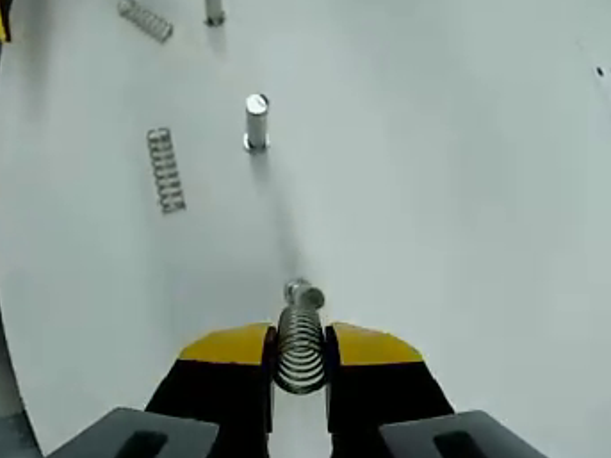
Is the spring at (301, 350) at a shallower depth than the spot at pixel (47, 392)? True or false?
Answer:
true
